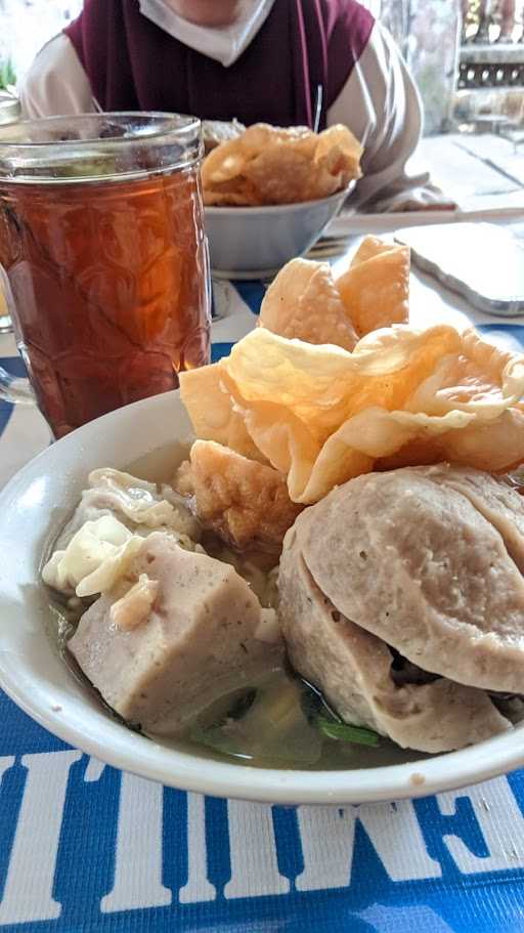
Looking at the surface at [82, 782] and the small white bowl at pixel [266, 235], the one further back is the small white bowl at pixel [266, 235].
Looking at the surface at [76, 561] and the bowl of crackers at pixel [273, 193], the one further back is the bowl of crackers at pixel [273, 193].
Looking at the surface at [326, 571] and the surface at [15, 272], the one further back is the surface at [15, 272].
The estimated distance from the bowl of crackers at pixel [273, 193] to the small white bowl at pixel [266, 235] is 38 mm.
The 3D distance between the surface at [326, 571] and the surface at [76, 561] comes to 127 mm.
The straight-line distance between the surface at [82, 782] and the surface at [15, 272] is 293 mm.
